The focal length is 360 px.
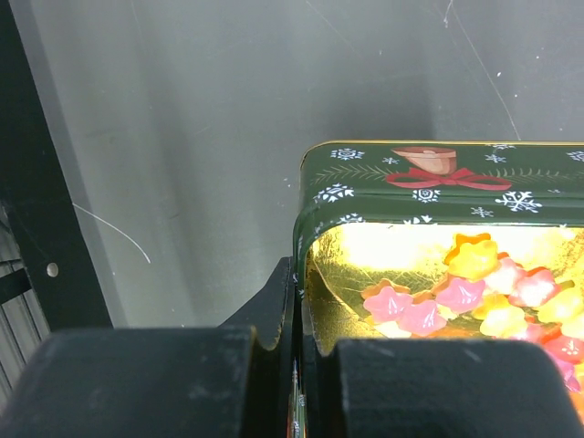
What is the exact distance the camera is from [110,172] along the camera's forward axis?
0.242 metres

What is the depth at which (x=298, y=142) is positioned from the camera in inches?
9.80

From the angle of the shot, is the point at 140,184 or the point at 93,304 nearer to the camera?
the point at 93,304

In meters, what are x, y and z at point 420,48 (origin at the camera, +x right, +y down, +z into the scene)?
(0.084, -0.117, 0.242)

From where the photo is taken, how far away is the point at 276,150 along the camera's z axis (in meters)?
0.249

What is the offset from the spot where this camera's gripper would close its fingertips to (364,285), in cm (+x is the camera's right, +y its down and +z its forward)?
(3.0, 1.1, 1.3)

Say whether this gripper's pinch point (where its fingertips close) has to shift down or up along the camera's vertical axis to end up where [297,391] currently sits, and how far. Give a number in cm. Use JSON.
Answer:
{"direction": "down", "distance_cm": 3.4}

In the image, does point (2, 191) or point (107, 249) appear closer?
point (2, 191)

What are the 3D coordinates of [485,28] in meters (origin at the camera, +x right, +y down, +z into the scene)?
(0.130, -0.131, 0.242)

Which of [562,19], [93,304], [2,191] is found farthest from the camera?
[562,19]

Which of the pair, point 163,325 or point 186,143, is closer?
point 186,143

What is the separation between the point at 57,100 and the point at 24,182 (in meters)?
0.073

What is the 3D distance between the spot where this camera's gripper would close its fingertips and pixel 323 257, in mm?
12

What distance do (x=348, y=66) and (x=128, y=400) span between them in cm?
24.7

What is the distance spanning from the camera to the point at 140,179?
0.245m

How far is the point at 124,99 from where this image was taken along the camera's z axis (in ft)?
0.762

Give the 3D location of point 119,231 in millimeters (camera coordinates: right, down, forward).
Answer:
(-126, 8, 251)

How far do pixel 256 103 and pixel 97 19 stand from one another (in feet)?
0.362

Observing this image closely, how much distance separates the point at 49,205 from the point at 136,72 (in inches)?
3.90

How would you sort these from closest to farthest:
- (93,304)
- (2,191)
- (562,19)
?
(2,191), (93,304), (562,19)

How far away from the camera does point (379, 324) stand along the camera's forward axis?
167mm

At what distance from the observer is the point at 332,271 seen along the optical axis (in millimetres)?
160

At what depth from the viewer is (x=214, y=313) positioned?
0.272m

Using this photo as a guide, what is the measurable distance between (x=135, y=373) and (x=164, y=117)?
23.3 centimetres

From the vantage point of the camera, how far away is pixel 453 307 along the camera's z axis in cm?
16.4

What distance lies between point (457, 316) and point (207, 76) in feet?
0.673

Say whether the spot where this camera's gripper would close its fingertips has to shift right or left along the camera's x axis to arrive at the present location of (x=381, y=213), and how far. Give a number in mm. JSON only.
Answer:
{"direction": "right", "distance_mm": 23}
